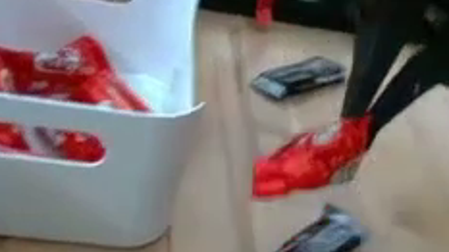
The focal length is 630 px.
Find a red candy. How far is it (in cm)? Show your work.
Location: (311, 164)
Opposite edges: (303, 134), (321, 187)
Size in the image = sqrt((321 - 303)^2 + (187 - 134)^2) = 56 px
Physical size ≈ 2.4 cm
Distance = focal length * physical size / size in the image = 630 * 2.4 / 56 = 27.0 cm
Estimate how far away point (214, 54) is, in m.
0.502
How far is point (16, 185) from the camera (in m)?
0.273
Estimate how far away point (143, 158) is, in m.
0.268
